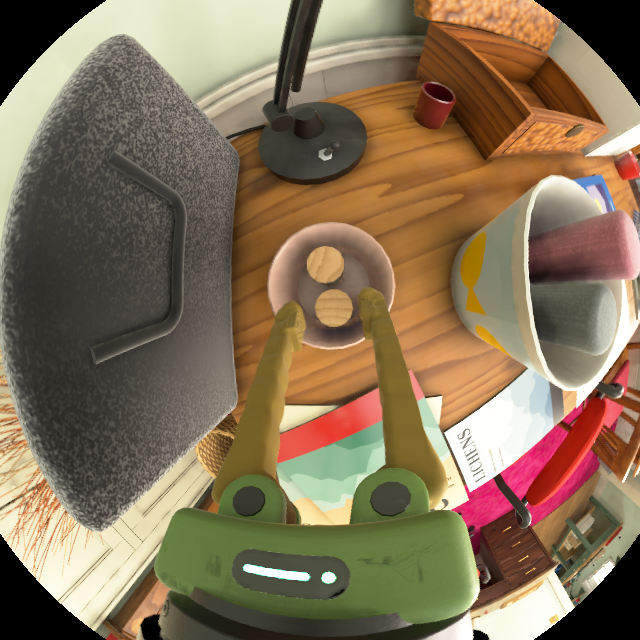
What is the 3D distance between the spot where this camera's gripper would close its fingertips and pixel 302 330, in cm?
2.6

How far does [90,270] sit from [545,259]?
341mm

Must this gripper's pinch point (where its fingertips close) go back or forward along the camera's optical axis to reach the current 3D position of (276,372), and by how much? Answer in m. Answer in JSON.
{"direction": "back", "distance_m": 0.070}

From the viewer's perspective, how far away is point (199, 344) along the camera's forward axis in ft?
0.65

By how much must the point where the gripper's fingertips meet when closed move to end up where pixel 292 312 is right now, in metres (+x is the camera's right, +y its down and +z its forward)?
(-0.027, 0.001, -0.012)

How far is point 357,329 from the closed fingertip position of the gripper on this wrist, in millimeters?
64

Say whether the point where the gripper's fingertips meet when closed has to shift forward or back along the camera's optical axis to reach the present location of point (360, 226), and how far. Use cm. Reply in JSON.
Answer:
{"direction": "forward", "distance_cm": 8.0}

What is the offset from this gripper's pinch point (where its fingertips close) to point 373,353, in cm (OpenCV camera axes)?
(5.5, 4.6, 9.3)

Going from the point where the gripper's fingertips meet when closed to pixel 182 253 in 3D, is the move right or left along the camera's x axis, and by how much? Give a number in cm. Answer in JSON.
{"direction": "left", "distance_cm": 11.6}

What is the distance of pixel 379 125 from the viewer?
23.4 centimetres

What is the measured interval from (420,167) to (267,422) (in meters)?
0.32

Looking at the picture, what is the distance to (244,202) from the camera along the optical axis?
10.49 inches

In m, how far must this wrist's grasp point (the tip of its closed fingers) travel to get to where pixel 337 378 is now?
0.13

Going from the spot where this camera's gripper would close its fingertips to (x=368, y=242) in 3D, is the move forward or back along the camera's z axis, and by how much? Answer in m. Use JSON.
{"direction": "forward", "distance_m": 0.033}

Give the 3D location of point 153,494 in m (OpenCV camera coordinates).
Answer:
(-0.742, 0.778, 0.630)

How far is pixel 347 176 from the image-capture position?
0.25 metres

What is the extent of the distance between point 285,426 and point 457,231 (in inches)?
13.16

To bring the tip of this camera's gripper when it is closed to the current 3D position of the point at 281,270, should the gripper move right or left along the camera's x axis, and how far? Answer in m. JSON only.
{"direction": "left", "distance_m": 0.047}

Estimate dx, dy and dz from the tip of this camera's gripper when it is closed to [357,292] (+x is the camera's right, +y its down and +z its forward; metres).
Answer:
(0.034, -0.024, 0.082)

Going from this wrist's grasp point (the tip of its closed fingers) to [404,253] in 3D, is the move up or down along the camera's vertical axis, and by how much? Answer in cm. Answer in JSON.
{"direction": "up", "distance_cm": 7.1}
